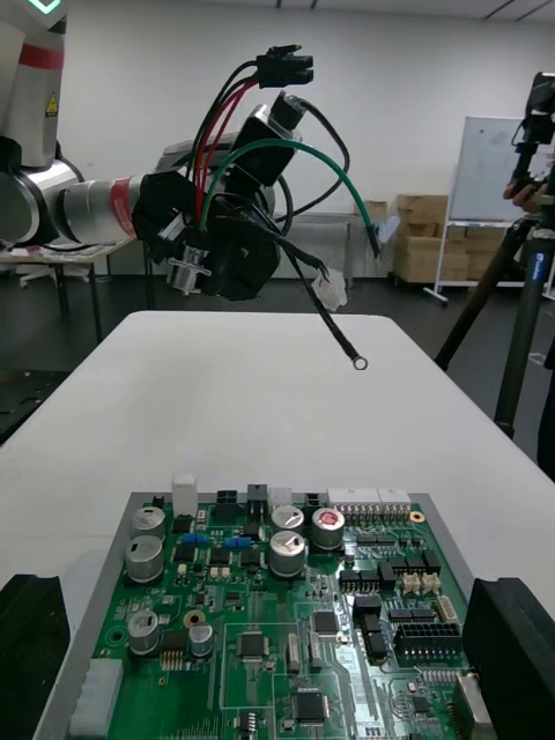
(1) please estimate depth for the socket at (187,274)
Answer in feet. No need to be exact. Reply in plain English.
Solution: Close to 1 ft.
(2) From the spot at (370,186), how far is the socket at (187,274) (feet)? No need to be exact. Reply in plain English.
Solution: My estimate is 16 ft.
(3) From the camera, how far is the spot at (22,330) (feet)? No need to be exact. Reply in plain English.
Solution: Maybe 11 ft.
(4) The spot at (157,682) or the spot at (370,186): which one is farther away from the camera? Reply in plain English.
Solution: The spot at (370,186) is more distant.
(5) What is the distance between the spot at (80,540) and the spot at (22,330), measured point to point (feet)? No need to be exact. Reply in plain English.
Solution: Close to 11 ft.
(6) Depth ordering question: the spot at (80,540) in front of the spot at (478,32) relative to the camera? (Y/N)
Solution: Y.
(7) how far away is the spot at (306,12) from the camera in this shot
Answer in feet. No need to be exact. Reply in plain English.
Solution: 14 ft, roughly.
